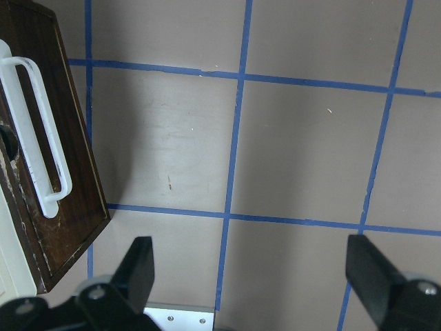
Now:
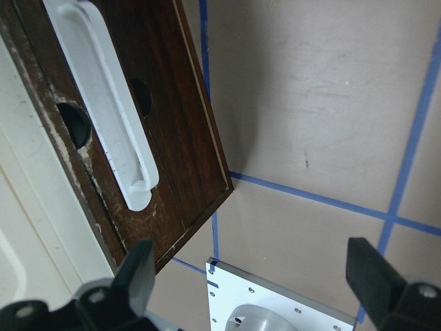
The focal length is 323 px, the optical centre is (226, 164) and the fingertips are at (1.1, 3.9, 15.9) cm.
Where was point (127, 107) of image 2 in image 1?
[54, 131]
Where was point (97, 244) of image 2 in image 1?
[20, 241]
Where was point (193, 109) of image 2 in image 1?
[80, 149]
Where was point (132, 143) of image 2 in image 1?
[55, 158]
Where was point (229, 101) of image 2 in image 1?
[109, 145]
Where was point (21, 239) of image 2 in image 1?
out of view
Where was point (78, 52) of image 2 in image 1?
[14, 91]
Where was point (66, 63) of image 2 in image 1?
[4, 97]
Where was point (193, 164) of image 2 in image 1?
[82, 192]
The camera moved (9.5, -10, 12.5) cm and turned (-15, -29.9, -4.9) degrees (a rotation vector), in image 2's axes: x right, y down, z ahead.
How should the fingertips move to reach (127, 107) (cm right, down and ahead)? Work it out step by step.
In image 1: (54, 131)
Lens distortion: small
Corrected for the turn = (54, 131) rotated by (15, 29.9, 4.9) degrees = (239, 42)
Disparity in x = 239 - 127 = 112 px
Pixels from centre = 239 - 226 = 13 px
Depth = (focal length * move right - pixels from centre * move ahead) / disparity = (323 * 9.5 - 13 * 12.5) / 112 = (3068.5 - 162.5) / 112 = 2906 / 112 = 25.9 cm
Right of the camera = (x - centre x) * depth / focal length = (127 - 226) * 25.9 / 323 = -7.9 cm
Down from the camera = (y - centre y) * depth / focal length = (107 - 164) * 25.9 / 323 = -4.6 cm
From the fingertips = (right, down, depth) - fingertips = (-7.9, -4.6, 25.9) - (1.1, 3.9, 15.9) = (-9.0, -8.5, 10.0) cm
Would the fingertips close on that exact spot? no
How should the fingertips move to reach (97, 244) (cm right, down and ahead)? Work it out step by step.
In image 1: (20, 241)
Lens distortion: small
Corrected for the turn = (20, 241) rotated by (15, 29.9, 4.9) degrees = (212, 140)
Disparity in x = 212 - 97 = 115 px
Pixels from centre = 212 - 226 = -14 px
Depth = (focal length * move right - pixels from centre * move ahead) / disparity = (323 * 9.5 - (-14) * 12.5) / 115 = (3068.5 - (-175)) / 115 = 3243.5 / 115 = 28.2 cm
Right of the camera = (x - centre x) * depth / focal length = (97 - 226) * 28.2 / 323 = -11.3 cm
Down from the camera = (y - centre y) * depth / focal length = (244 - 164) * 28.2 / 323 = 7.0 cm
From the fingertips = (right, down, depth) - fingertips = (-11.3, 7.0, 28.2) - (1.1, 3.9, 15.9) = (-12.4, 3.1, 12.3) cm
Would the fingertips close on that exact spot? no
